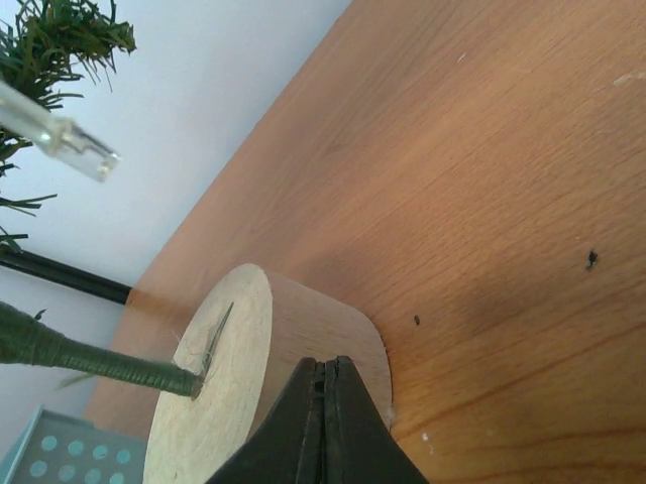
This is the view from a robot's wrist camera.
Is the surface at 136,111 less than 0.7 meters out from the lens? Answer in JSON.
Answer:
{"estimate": true}
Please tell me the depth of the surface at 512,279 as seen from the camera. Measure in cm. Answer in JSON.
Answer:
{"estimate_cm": 11.6}
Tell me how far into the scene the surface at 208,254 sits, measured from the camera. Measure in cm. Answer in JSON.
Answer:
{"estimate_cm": 40.2}
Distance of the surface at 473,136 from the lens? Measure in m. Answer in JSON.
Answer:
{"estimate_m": 0.155}
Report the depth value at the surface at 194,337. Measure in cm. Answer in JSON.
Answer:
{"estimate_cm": 16.5}
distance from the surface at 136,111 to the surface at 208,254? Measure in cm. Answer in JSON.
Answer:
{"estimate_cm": 22.6}
